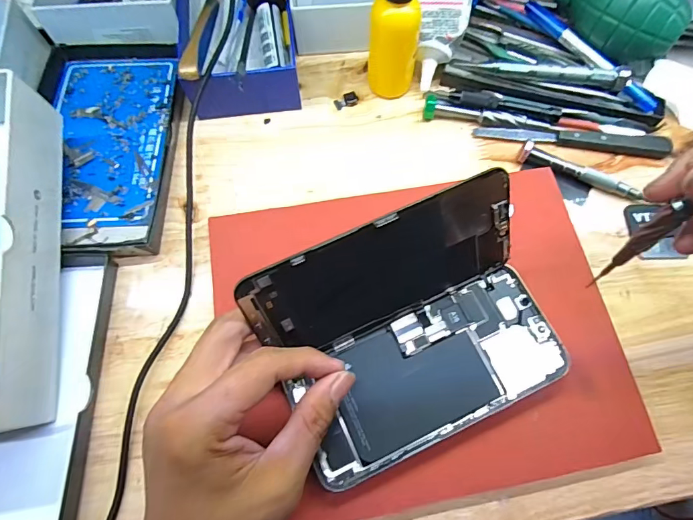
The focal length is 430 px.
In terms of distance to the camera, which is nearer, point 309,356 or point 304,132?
point 309,356

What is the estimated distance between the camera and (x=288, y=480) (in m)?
0.19

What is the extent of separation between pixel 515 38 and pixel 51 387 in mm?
416

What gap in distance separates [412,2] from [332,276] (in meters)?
0.20

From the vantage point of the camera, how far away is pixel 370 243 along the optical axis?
0.21m

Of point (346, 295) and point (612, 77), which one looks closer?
point (346, 295)

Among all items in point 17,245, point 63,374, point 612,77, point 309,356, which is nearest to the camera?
point 309,356

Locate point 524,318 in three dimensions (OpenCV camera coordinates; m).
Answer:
(0.110, 0.036, 0.259)

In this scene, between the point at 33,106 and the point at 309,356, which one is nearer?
the point at 309,356

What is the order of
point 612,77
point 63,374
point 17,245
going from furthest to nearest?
point 612,77, point 63,374, point 17,245

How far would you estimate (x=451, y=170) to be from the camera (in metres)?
0.32

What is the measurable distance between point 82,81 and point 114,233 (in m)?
0.14

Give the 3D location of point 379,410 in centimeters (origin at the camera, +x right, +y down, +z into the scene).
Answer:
(1.9, 8.6, 24.3)

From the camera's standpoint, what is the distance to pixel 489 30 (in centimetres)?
35.8

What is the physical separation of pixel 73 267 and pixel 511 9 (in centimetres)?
38.3

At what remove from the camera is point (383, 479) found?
0.23 metres

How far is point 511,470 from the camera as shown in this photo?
0.24 m

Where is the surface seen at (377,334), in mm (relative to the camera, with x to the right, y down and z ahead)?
(20, 45, 258)

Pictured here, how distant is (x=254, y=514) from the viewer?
18.4 cm

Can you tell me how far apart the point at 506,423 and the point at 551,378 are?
37 millimetres

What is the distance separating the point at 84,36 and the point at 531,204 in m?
0.36

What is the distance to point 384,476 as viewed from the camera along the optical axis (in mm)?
234

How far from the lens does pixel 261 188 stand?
309 mm
